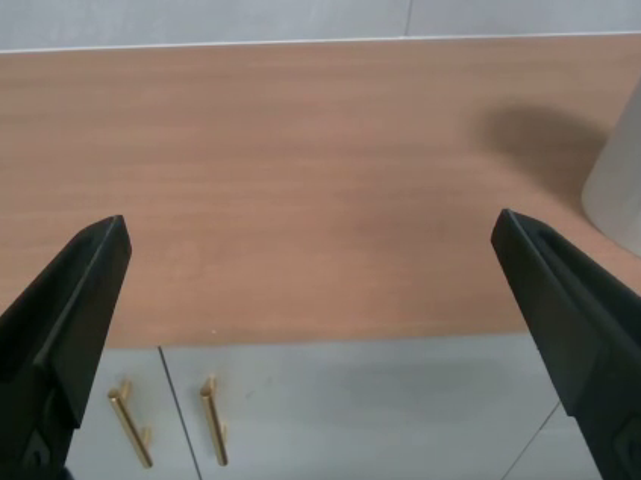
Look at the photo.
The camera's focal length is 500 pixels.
From the camera, how far is point (494, 124)?
Options: 61.7 cm | 40.1 cm
61.7 cm
In three-dimensional space, how far apart are point (28, 124) and point (318, 223)?
Options: 39.6 cm | 73.1 cm
39.6 cm
Estimate the distance from the camera to point (318, 223).
Options: 30.6 cm | 45.7 cm | 68.3 cm
45.7 cm
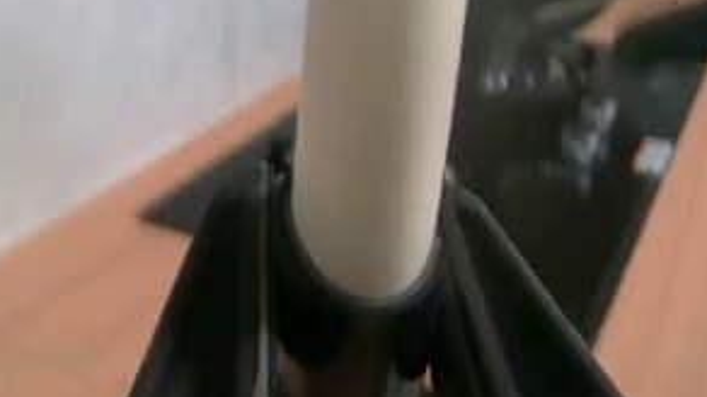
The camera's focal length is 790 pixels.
From the camera, how far is point (30, 117)?
Options: 35.9 cm | 68.7 cm
68.7 cm
In three-dimensional space, how far apart are point (71, 395) and point (78, 272)?
Options: 31.6 cm | 123.5 cm | 16.0 cm | 62.4 cm
16.0 cm
Estimate the distance from the camera to point (8, 76).
Options: 39.4 cm | 23.7 cm | 108.2 cm | 65.3 cm
65.3 cm
